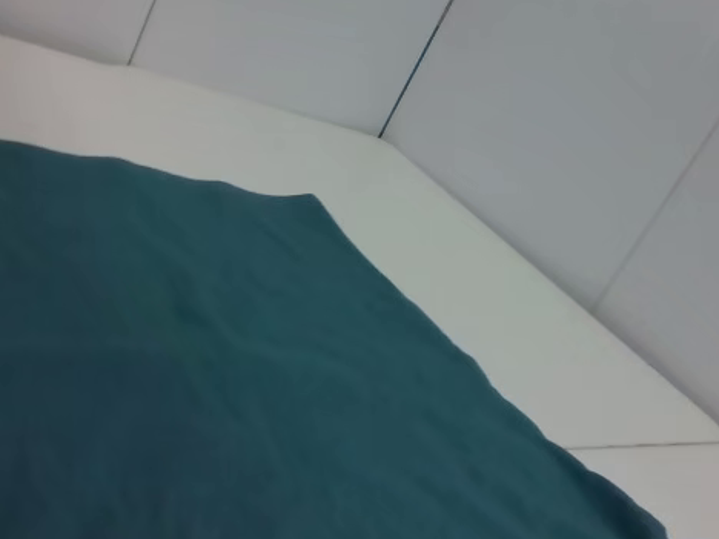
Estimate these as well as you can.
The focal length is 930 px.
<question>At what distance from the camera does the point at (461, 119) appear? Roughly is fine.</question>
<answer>1136 mm</answer>
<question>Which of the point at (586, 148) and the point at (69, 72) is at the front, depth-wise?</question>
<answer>The point at (69, 72)</answer>
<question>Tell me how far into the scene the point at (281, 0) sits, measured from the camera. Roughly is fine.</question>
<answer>1018 mm</answer>
